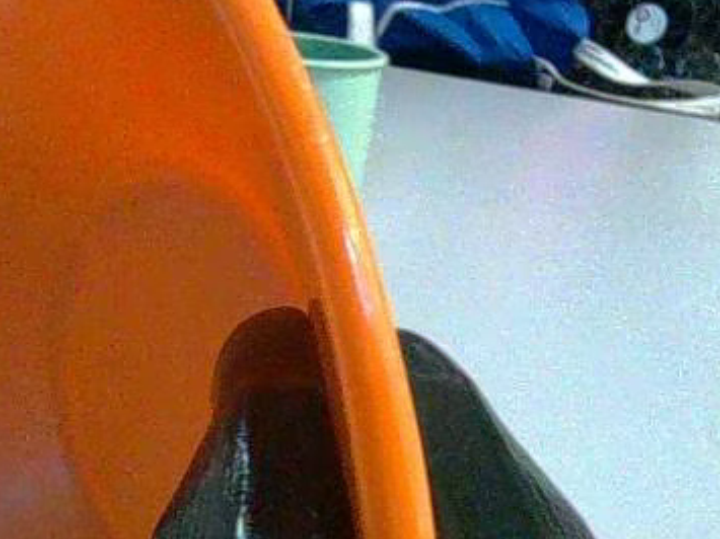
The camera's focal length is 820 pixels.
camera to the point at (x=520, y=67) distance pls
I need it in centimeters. 89.5 centimeters
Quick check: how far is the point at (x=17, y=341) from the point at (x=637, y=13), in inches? 44.1 inches
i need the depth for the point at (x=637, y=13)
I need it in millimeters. 1126 millimeters
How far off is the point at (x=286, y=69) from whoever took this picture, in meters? 0.061 meters
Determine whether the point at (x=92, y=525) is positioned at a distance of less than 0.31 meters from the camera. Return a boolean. true
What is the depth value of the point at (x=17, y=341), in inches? 5.9 inches
